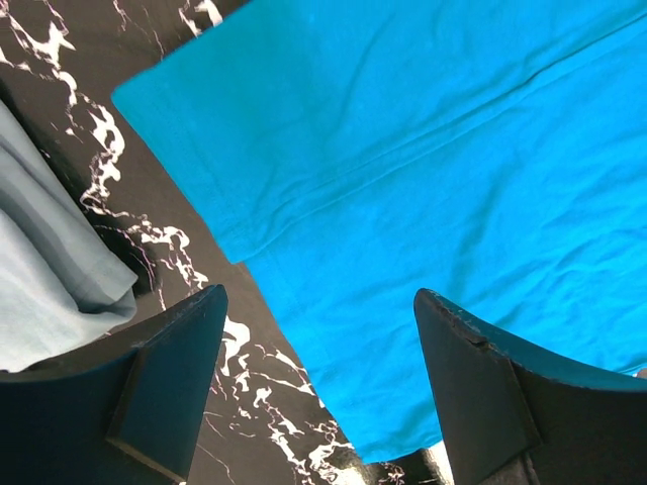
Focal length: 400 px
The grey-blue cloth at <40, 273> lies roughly 17.2 centimeters from the fingertips.
